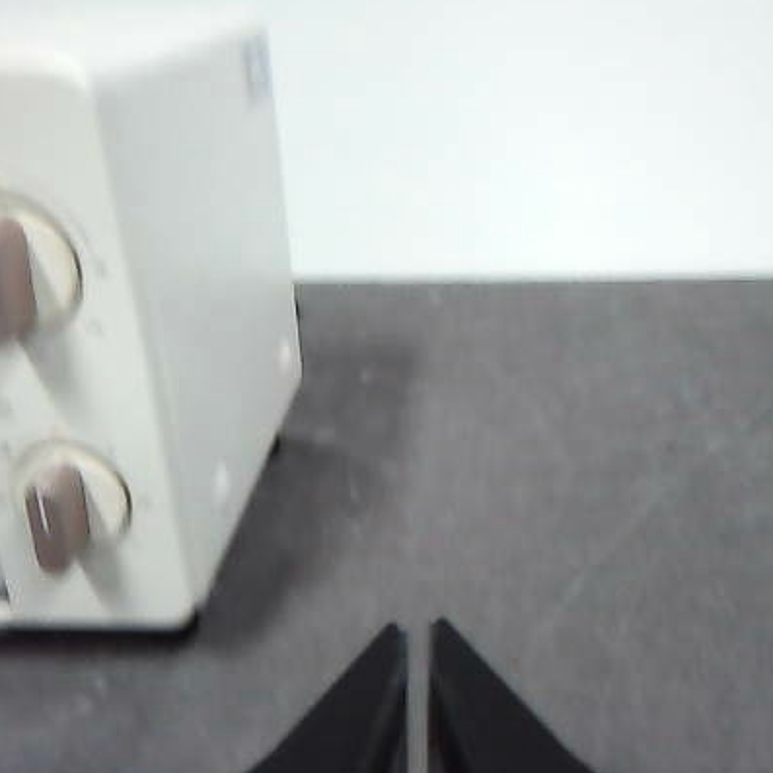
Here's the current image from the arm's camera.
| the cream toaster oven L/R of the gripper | left |
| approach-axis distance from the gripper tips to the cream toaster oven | 14 cm |
